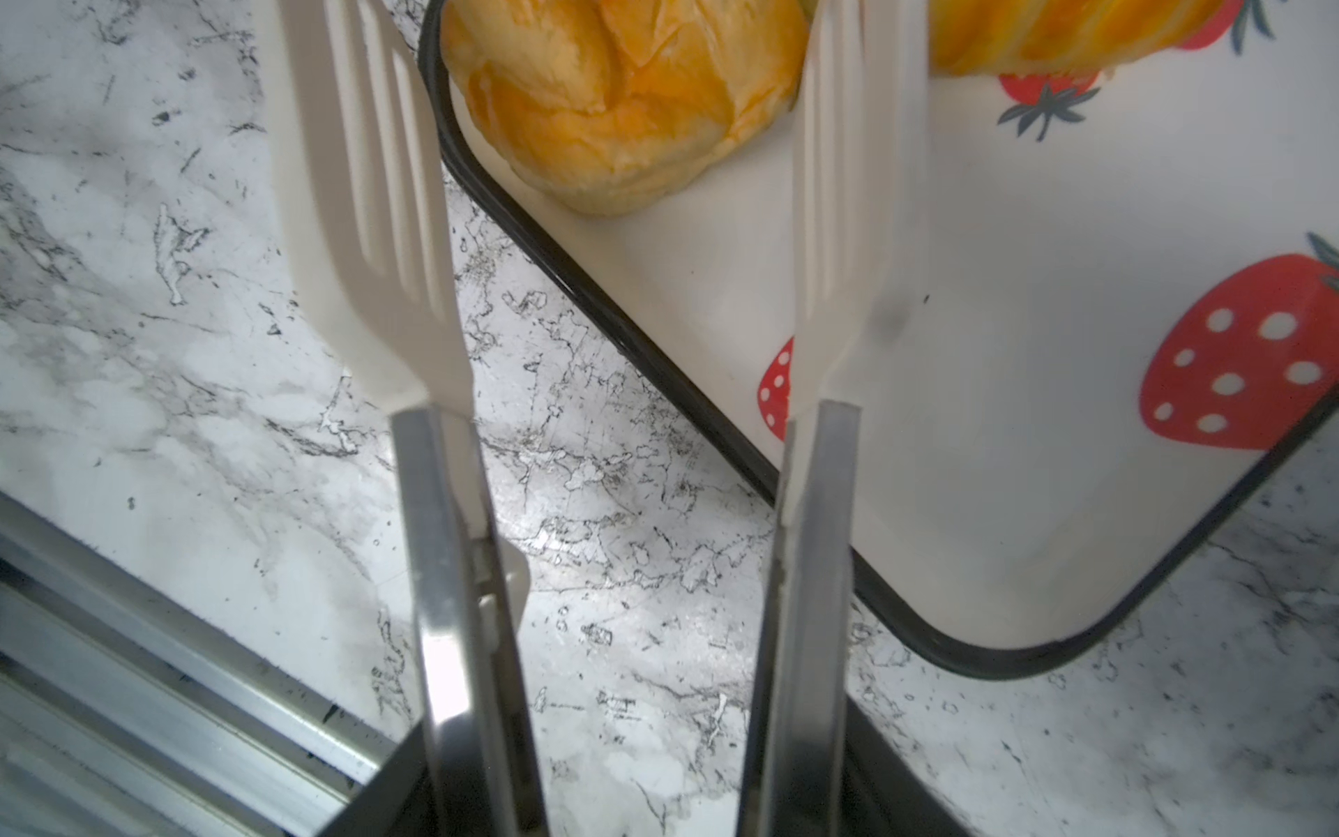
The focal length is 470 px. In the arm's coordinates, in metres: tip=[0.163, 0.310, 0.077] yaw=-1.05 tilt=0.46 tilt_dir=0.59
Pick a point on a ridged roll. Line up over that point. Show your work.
Ridged roll: at (622, 108)
Going straight down, the gripper lands at: (675, 565)
Error right in the picture ≈ -0.014 m
Error up in the picture ≈ 0.115 m
Picture right, in the arm's axes = (cos(yaw), sin(yaw)) = (cos(-1.05), sin(-1.05)) = (0.498, -0.867)
Picture up, in the arm's axes = (-sin(yaw), cos(yaw)) = (0.867, 0.498)
Move = error right × picture right + error up × picture up = -0.014 × (0.498, -0.867) + 0.115 × (0.867, 0.498) = (0.093, 0.069) m
Target = tip + move = (0.163, 0.310) + (0.093, 0.069) = (0.256, 0.379) m
Length of the move = √(0.093² + 0.069²) = 0.116 m
Lined up before moving (within 0.02 m)? 0.116 ≥ 0.02, so no
